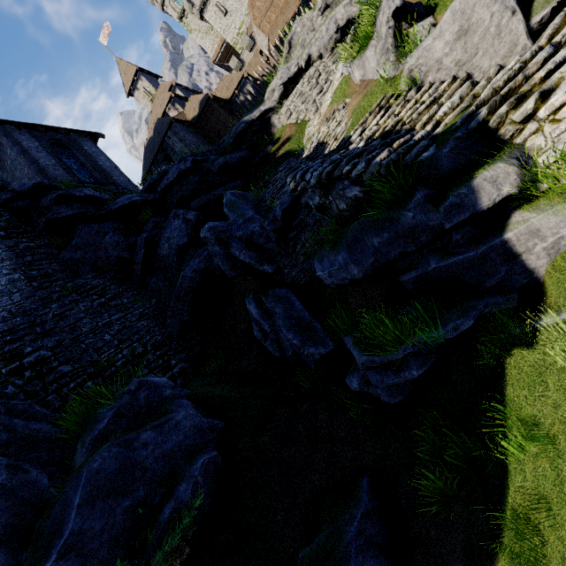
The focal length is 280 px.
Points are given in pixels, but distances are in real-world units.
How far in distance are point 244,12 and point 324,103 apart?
42.7 m

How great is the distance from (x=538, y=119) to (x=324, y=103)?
557 inches

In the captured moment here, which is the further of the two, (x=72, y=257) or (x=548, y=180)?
(x=72, y=257)

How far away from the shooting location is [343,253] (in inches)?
253

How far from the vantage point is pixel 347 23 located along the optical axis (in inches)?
634

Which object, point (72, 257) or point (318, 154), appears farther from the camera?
point (72, 257)

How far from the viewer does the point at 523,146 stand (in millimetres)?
4121

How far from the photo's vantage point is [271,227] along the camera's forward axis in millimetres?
9031

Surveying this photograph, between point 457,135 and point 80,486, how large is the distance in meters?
9.44

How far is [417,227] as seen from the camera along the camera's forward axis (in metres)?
4.68

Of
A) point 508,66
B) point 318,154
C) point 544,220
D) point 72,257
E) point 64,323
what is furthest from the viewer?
point 72,257

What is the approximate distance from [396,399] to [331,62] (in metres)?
19.2

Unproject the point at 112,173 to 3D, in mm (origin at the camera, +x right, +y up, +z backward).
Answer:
(-12022, 7713, -19984)

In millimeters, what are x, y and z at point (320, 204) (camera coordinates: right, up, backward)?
(997, 2076, -7508)

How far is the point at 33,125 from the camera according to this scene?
697 inches

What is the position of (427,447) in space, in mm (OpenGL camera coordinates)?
(2666, -3042, -5219)

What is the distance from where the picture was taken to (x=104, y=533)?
5340mm

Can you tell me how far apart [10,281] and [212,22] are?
53.4 m

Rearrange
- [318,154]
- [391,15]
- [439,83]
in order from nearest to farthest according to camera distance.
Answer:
[439,83] < [391,15] < [318,154]

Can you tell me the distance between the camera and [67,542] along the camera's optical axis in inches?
200

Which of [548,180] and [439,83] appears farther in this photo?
[439,83]

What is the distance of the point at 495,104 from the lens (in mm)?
4305

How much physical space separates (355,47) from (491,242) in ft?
33.7
